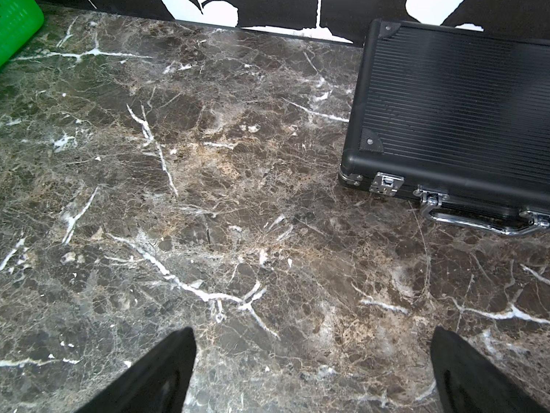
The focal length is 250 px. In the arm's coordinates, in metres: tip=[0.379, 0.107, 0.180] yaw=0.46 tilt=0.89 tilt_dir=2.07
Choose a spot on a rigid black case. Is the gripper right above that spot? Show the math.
Rigid black case: pixel (493, 114)
Where the gripper would land: (319, 326)
Error right in the image ≈ 0.187 m
Error up in the image ≈ 0.190 m
Image right, in the arm's axes = (cos(yaw), sin(yaw)) = (cos(0.46), sin(0.46)) = (0.896, 0.444)
Image up, in the arm's axes = (-sin(yaw), cos(yaw)) = (-0.444, 0.896)
Move = error right * image right + error up * image up = 0.187 * (0.896, 0.444) + 0.190 * (-0.444, 0.896) = (0.083, 0.253) m
Target = tip + move = (0.379, 0.107) + (0.083, 0.253) = (0.462, 0.360) m
Length of the move = sqrt(0.083^2 + 0.253^2) = 0.266 m
Lined up (within 0.02 m)? 0.266 >= 0.02, so no
